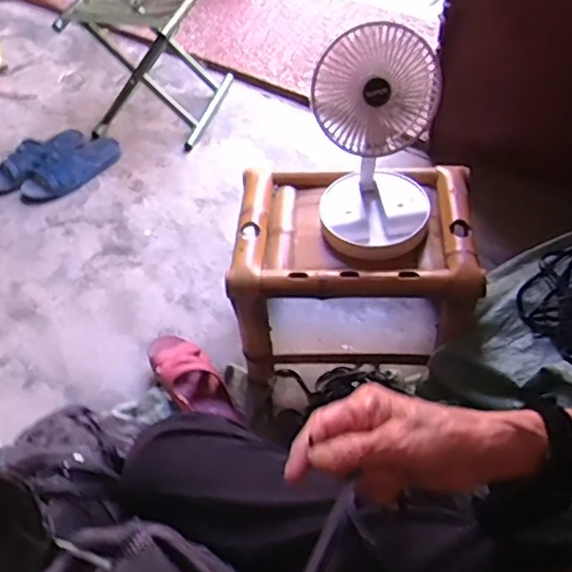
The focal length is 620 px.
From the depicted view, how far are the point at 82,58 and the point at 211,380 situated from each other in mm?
1304

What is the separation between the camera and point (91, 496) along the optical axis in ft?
1.724

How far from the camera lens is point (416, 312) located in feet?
3.696

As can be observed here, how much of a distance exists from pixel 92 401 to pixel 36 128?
0.871 meters

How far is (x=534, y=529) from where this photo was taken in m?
0.438

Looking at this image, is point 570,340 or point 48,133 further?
point 48,133

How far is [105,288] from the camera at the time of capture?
48.25 inches

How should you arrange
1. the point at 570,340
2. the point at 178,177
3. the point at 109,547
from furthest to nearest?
the point at 178,177 → the point at 570,340 → the point at 109,547

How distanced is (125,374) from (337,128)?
571 millimetres

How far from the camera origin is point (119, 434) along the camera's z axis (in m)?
0.609

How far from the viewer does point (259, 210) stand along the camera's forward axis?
3.176 ft

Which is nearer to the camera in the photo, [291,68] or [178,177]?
[178,177]

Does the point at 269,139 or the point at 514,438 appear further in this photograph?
the point at 269,139

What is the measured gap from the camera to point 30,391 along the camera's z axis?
1.088 metres

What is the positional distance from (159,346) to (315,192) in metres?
0.373

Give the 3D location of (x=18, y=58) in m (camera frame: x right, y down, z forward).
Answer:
(-0.786, -0.669, 1.830)

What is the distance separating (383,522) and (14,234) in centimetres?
112.6

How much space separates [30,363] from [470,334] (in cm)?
77.2

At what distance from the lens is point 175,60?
5.449 feet

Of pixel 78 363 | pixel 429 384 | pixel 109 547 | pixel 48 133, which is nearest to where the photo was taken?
pixel 109 547

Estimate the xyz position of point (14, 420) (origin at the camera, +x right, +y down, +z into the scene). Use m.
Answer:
(-0.455, 0.225, 1.042)

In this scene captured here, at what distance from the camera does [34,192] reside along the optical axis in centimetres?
140.5

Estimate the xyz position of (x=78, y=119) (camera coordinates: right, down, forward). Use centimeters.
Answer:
(-54.7, -44.0, 163.8)
